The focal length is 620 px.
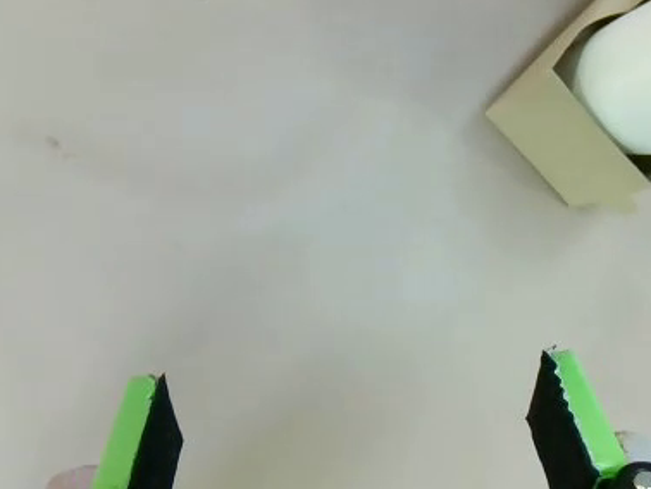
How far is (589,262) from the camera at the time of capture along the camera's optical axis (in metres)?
0.380

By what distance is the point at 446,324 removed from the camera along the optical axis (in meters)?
0.367

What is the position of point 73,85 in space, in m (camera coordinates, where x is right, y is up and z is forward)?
(-0.151, 0.095, 0.344)

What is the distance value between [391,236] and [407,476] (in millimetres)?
147

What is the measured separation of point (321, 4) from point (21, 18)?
0.189 m

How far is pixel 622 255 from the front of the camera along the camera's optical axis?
15.10 inches

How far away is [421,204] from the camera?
0.367 metres

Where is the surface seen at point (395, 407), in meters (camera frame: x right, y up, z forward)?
(0.042, -0.097, 0.362)

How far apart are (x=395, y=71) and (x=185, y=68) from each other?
0.415 ft

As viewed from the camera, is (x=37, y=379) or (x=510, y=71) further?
(x=510, y=71)

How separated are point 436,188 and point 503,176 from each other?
0.148 ft

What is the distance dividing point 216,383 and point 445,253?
6.08 inches

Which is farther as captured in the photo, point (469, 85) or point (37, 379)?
point (469, 85)

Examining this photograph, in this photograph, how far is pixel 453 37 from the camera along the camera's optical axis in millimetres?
373

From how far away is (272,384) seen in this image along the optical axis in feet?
1.161

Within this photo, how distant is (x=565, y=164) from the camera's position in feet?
1.123

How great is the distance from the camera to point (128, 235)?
0.346 metres

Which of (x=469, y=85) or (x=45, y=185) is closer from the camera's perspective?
(x=45, y=185)

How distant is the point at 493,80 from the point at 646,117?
0.448 feet

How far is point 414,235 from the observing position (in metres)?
0.366

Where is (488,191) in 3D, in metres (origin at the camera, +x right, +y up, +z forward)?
(0.100, 0.032, 0.373)
